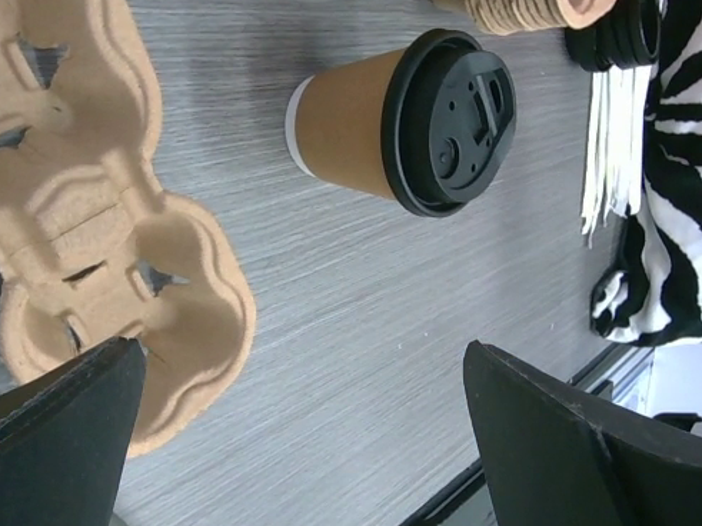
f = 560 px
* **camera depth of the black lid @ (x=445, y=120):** 26 cm
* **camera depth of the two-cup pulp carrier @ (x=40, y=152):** 21 cm
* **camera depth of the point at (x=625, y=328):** 77 cm
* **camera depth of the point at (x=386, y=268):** 42 cm
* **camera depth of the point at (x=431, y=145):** 25 cm
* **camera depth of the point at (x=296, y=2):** 32 cm
